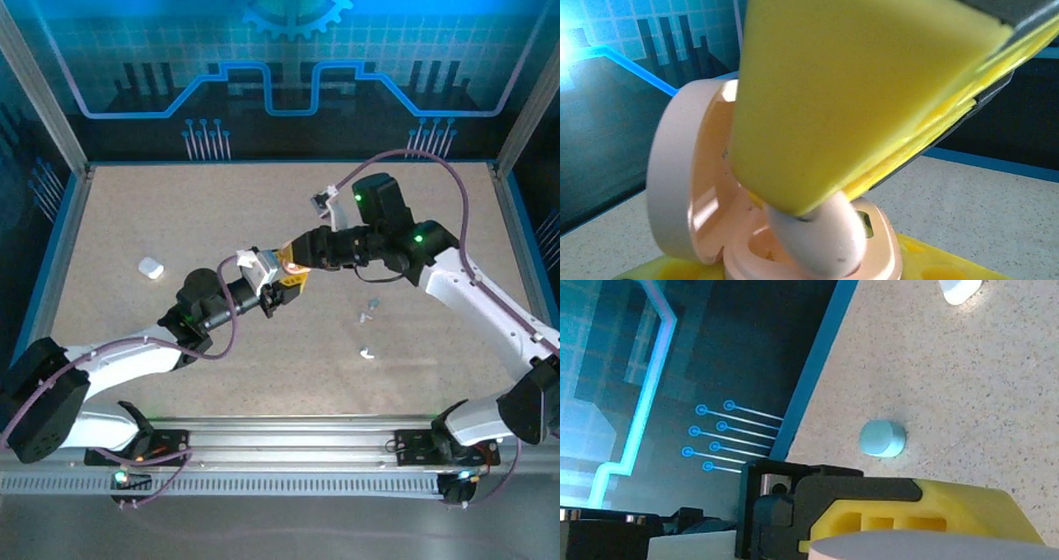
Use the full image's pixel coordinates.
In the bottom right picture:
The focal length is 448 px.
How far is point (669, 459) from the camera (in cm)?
69.6
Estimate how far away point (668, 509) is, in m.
0.732
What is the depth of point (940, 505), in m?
0.105
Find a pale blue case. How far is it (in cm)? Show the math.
Location: (883, 438)
Edge pixels: (882, 420), (882, 457)
Span in the image = 457 - 420 = 37 px
Real span: about 4.1 cm
Distance = focal length * real span / span in the image = 448 * 4.1 / 37 = 49.6 cm
